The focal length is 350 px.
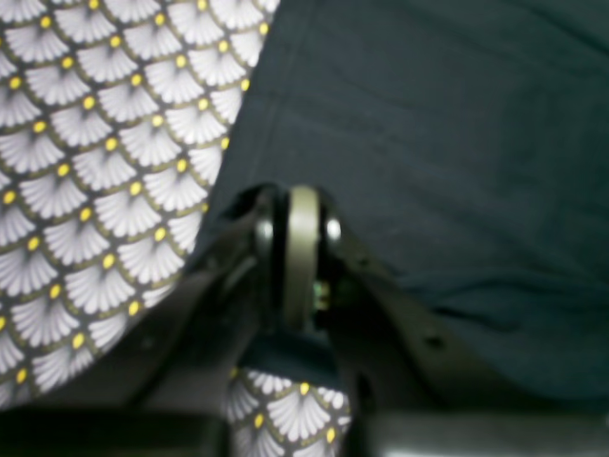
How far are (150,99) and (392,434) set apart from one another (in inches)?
8.00

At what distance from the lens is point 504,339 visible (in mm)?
202

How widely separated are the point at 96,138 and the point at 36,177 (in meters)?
0.04

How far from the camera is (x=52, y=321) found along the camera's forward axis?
0.16 m

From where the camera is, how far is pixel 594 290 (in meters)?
0.22

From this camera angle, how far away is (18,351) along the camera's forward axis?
0.16m

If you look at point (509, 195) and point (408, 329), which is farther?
point (509, 195)

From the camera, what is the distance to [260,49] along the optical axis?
0.21 meters

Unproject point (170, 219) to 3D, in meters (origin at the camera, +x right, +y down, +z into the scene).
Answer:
(-0.072, -0.005, 0.181)

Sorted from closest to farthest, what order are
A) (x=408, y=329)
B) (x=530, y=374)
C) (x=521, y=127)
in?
(x=408, y=329), (x=530, y=374), (x=521, y=127)

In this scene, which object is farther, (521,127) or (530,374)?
(521,127)

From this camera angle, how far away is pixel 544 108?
241 mm

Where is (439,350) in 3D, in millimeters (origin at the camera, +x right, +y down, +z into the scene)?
(24, 22, 63)

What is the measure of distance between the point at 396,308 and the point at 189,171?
0.15 m

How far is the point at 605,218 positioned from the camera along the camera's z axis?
0.762 feet

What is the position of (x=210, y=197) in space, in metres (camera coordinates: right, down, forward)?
(-0.052, -0.017, 0.187)

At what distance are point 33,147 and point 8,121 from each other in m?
0.02

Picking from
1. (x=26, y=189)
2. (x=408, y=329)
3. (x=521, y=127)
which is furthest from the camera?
(x=521, y=127)

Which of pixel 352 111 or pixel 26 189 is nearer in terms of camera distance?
pixel 26 189

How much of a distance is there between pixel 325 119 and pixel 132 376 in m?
0.18

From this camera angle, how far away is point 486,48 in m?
0.24

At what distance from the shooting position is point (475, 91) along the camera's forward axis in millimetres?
232

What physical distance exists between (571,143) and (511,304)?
121 mm
